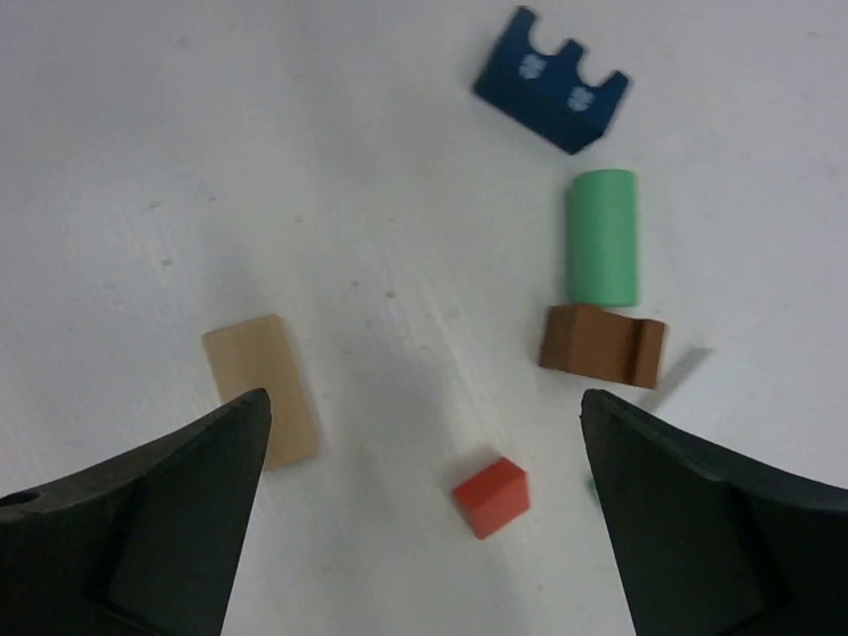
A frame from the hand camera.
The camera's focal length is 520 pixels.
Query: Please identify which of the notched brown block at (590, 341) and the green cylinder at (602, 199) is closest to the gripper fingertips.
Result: The notched brown block.
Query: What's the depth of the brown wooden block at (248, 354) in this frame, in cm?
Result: 20.0 cm.
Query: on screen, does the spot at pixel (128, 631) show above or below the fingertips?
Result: Below.
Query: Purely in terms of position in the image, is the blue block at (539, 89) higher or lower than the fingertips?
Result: Higher.
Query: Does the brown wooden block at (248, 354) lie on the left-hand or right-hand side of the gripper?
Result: Left.
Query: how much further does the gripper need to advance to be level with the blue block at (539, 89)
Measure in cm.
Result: 13.6 cm.
